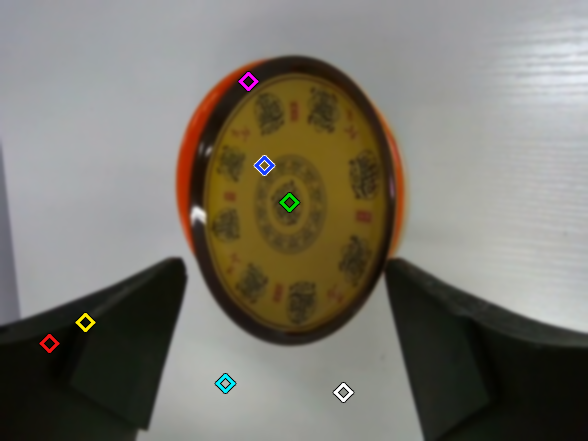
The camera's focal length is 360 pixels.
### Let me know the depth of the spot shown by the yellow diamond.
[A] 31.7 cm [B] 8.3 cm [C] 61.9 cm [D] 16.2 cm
[B] 8.3 cm

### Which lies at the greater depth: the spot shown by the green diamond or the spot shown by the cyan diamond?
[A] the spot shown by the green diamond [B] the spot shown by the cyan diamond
[B] the spot shown by the cyan diamond

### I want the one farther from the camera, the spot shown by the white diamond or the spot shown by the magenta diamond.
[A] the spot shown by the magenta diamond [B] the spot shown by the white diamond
[B] the spot shown by the white diamond

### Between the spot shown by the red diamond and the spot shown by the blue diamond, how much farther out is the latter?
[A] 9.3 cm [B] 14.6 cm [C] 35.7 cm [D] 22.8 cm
[B] 14.6 cm

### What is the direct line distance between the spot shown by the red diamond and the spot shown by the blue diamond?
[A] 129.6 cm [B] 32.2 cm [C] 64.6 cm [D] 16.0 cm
[D] 16.0 cm

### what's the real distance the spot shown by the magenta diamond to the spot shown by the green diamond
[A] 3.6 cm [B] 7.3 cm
[B] 7.3 cm

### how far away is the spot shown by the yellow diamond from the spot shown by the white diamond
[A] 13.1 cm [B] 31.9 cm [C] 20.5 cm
[C] 20.5 cm

